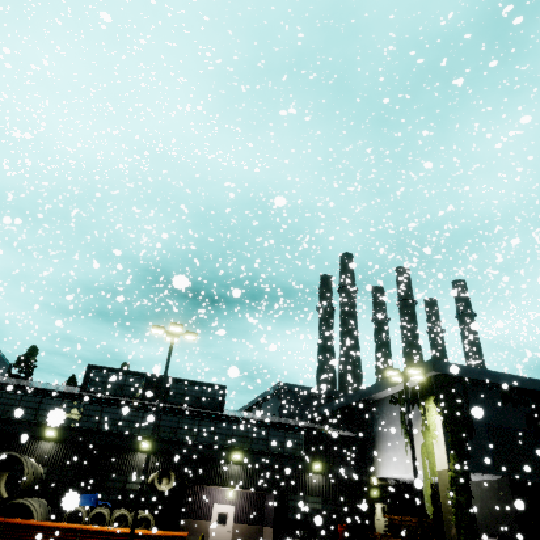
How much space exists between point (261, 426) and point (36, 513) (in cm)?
1533

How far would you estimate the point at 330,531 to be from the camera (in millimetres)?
30653

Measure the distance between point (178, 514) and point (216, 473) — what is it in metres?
3.15

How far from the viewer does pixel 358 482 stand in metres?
33.4

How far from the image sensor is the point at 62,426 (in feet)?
92.4

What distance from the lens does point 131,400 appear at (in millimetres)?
30891

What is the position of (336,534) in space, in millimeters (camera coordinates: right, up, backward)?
(4368, -17294, -30700)

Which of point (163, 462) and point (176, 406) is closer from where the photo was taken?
point (163, 462)

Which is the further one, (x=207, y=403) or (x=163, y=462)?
(x=207, y=403)

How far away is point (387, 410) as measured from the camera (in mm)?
32167

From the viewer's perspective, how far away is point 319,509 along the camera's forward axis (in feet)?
102

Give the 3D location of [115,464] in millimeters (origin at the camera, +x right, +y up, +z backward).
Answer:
(-9799, -12043, -28269)

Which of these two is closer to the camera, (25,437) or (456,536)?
(25,437)

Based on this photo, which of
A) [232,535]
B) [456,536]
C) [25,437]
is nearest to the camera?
[25,437]

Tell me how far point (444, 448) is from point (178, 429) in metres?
16.9

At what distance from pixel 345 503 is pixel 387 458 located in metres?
4.33

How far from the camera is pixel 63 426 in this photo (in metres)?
28.2

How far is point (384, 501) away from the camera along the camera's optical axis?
37898 millimetres

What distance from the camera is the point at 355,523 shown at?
103ft

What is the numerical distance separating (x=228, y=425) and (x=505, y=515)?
17.3 m

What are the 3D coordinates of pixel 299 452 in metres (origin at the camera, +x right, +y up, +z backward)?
(2.07, -12.84, -32.25)

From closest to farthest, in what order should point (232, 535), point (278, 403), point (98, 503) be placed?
point (98, 503)
point (232, 535)
point (278, 403)

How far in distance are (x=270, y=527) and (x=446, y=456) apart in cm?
1263
